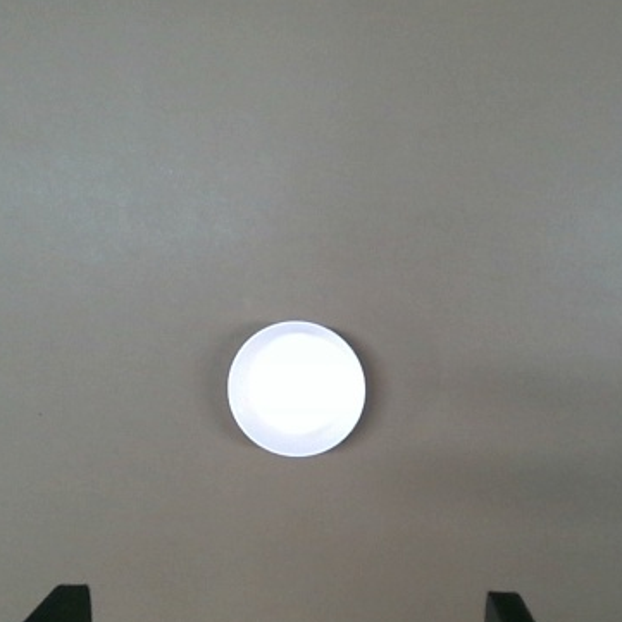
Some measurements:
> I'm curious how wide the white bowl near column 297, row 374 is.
123 millimetres
